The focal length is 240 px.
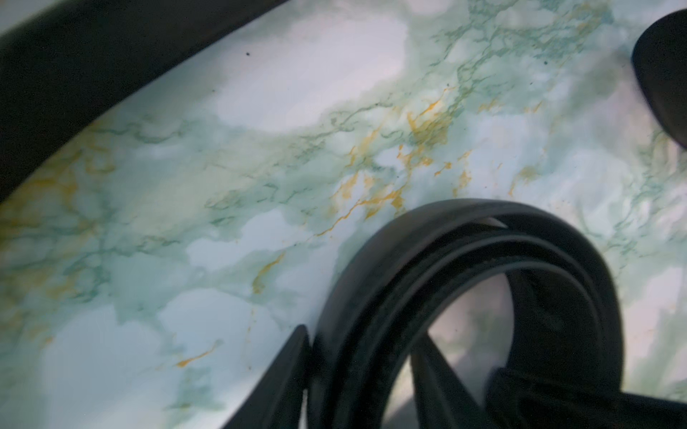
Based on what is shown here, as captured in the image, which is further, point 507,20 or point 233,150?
point 507,20

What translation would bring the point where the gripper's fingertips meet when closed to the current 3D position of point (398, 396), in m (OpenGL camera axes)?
(0.020, -0.034, -0.016)

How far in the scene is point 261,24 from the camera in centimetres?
9.1

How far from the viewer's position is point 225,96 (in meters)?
0.090

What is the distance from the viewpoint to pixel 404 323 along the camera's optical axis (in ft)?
0.234

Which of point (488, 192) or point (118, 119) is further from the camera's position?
point (488, 192)

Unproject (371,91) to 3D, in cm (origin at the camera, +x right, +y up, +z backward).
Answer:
(0.7, 4.4, -10.2)

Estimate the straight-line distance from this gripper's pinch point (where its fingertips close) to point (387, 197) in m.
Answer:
0.055

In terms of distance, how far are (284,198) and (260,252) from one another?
22mm

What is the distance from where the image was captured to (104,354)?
0.084 metres

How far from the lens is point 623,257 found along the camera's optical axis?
5.58 inches

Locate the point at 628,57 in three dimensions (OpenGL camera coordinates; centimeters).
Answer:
(15.6, 7.7, -13.6)

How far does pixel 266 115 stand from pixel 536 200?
136 millimetres

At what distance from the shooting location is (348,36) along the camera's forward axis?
99mm

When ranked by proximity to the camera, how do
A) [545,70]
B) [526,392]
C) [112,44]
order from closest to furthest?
1. [112,44]
2. [526,392]
3. [545,70]

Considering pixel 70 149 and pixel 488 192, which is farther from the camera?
pixel 488 192

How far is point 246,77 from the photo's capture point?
0.091 m

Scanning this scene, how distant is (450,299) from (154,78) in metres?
0.120

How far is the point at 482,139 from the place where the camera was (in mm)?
116

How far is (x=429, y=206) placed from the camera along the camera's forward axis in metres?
0.107

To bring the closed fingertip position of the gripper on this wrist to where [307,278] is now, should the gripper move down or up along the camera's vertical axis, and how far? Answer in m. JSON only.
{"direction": "up", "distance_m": 0.021}

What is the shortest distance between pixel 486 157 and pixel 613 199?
9.0 cm

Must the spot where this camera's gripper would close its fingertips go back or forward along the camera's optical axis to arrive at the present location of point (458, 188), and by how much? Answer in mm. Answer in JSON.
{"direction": "forward", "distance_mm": 19}

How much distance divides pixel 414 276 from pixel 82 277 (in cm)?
11.2

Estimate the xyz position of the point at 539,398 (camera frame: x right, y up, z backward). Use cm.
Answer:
(7.5, -7.5, -9.7)

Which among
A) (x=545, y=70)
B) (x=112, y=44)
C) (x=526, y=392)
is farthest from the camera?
(x=545, y=70)

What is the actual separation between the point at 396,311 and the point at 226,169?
0.077m
